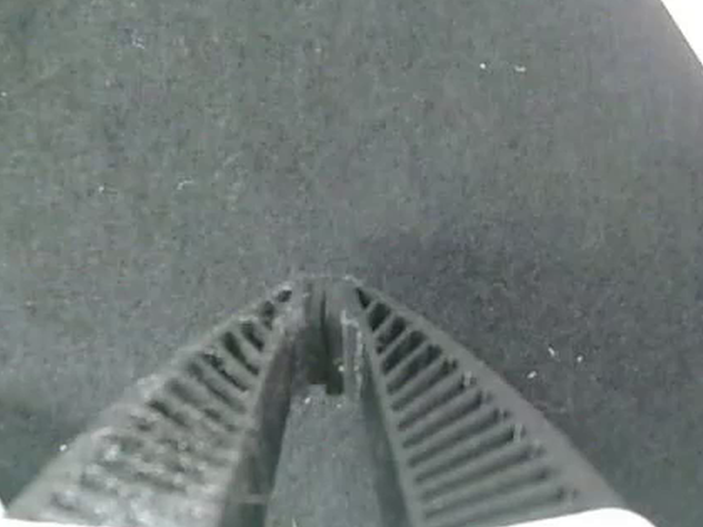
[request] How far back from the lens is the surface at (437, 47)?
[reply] 5.5 inches
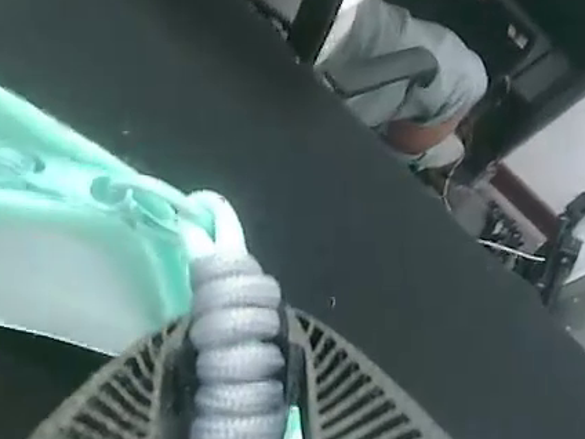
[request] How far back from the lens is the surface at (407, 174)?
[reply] 20.8 inches
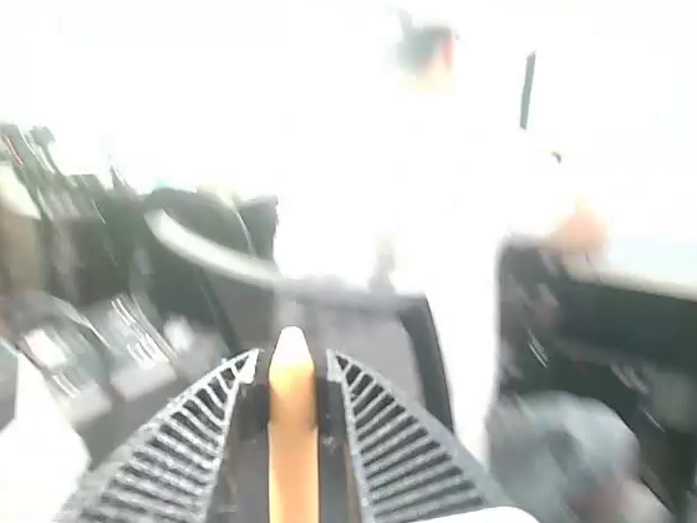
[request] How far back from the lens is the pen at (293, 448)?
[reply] 5.0 inches
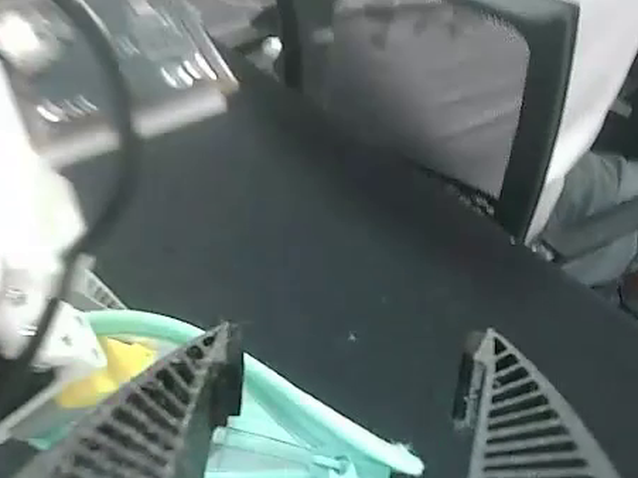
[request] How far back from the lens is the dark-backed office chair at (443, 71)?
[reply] 25.1 inches
